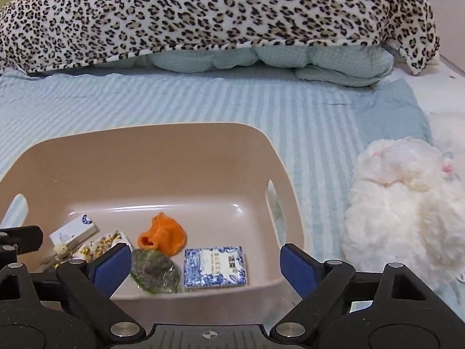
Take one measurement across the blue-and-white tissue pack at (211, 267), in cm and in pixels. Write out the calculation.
Actual span ≈ 6.3 cm
Opposite edges: (183, 269), (244, 266)
Span in pixels = √((244 − 183)² + (269 − 266)²) = 61 px
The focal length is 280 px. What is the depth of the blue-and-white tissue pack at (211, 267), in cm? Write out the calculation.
Distance from the camera = focal length × actual span / span in pixels = 280 × 6.3 / 61 = 28.9 cm
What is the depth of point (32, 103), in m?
0.631
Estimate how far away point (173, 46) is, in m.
0.653
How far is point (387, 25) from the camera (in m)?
0.537
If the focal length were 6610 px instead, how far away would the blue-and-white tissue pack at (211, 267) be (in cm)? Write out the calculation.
Distance from the camera = focal length × actual span / span in pixels = 6610 × 6.3 / 61 = 682.7 cm
